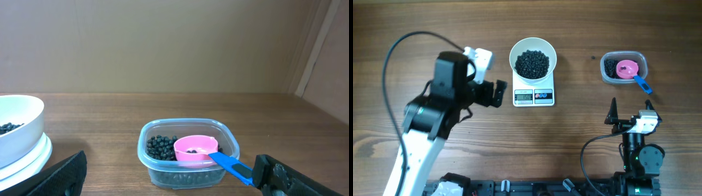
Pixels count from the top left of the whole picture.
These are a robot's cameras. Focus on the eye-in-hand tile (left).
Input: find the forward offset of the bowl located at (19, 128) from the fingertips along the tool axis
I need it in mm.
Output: 138 mm ahead.
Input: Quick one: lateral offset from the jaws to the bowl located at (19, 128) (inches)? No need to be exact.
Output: I'd say 9 in left.
